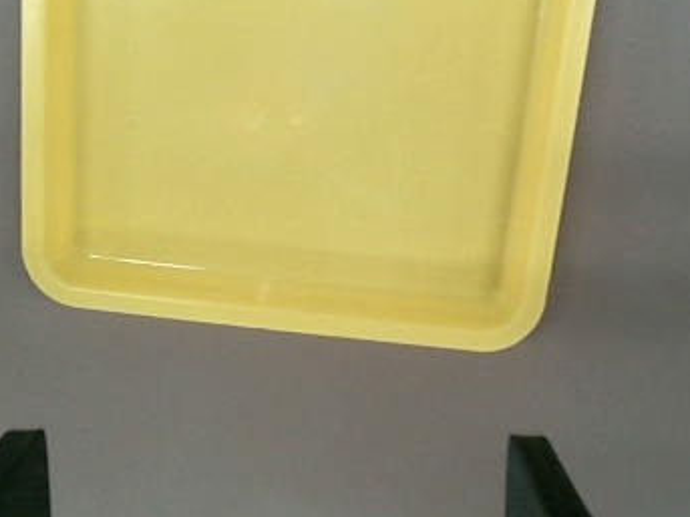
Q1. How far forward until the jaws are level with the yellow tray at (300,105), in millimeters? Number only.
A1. 340

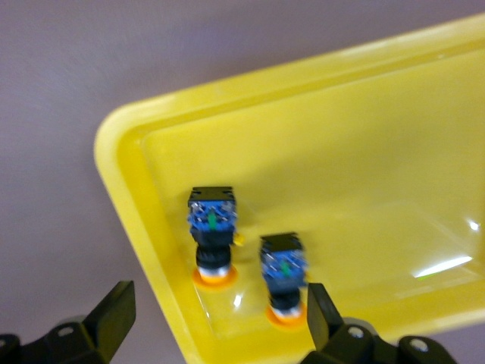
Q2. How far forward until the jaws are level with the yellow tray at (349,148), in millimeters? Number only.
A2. 77

